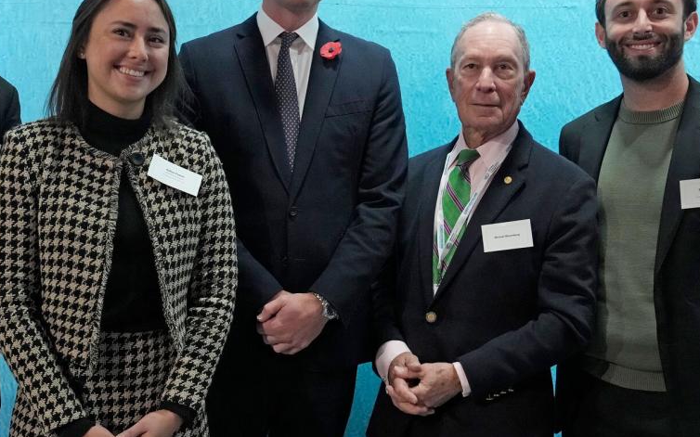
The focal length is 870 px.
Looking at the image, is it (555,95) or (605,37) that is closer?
(605,37)

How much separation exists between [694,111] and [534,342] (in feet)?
2.62

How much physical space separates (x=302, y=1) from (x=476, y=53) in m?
0.49

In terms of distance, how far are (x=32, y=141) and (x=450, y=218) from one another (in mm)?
1084

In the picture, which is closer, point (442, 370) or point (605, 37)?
point (442, 370)

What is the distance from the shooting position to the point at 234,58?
240cm

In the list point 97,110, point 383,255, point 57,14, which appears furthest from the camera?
point 57,14

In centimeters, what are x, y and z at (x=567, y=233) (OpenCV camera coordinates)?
(54, 4, 223)

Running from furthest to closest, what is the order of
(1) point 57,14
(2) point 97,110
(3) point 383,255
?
(1) point 57,14 → (3) point 383,255 → (2) point 97,110

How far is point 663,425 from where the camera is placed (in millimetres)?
2322

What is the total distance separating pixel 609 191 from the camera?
8.05 ft

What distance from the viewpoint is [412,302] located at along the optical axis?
2315 millimetres

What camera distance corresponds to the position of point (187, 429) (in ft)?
6.21

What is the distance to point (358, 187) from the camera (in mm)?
2400

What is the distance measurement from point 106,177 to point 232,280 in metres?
0.38

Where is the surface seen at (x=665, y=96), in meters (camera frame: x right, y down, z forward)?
(0.86, -0.34, 2.49)

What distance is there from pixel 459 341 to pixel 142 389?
810 millimetres

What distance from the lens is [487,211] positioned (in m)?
2.25

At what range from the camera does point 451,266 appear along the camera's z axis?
224 cm

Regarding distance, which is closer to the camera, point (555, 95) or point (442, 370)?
point (442, 370)

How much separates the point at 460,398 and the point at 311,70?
960mm

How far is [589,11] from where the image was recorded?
3.08m

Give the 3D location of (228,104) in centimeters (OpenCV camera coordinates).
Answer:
(-33, -31, 235)
